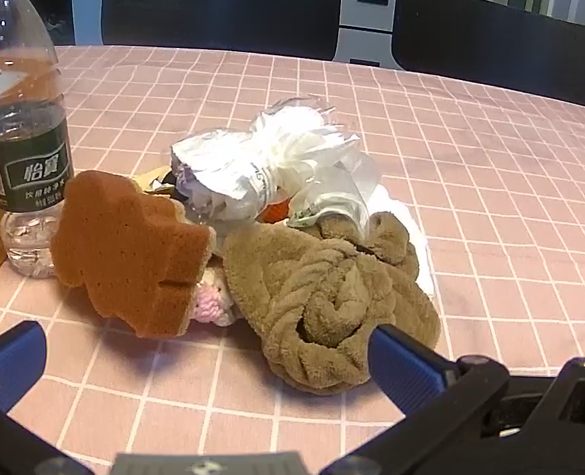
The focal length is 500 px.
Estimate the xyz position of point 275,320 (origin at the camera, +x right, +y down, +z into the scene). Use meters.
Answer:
(-0.009, 0.045, 0.272)

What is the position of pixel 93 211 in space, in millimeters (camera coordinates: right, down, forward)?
(-119, -15, 283)

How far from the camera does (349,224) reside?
1.038 ft

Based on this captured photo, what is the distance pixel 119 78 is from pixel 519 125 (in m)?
0.559

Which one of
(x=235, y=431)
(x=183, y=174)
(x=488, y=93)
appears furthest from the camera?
(x=488, y=93)

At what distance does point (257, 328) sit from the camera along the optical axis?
10.96 inches

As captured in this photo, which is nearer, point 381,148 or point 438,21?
point 381,148

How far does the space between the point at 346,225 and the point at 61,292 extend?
0.203m

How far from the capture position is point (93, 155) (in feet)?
1.544

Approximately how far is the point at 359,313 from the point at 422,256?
0.138m

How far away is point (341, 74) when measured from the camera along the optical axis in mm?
698

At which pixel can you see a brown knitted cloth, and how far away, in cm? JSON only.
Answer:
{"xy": [323, 305], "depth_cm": 28.0}

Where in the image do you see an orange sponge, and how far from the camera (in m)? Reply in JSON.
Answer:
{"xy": [137, 258], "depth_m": 0.256}

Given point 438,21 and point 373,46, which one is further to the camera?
point 373,46

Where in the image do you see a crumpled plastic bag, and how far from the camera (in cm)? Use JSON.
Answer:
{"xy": [283, 166], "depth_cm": 31.2}

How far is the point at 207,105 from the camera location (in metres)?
0.577

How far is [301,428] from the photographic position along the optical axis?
0.271 meters

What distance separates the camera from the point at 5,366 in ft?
0.315

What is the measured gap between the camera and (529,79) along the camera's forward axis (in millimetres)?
788

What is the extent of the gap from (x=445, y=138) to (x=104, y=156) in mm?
390
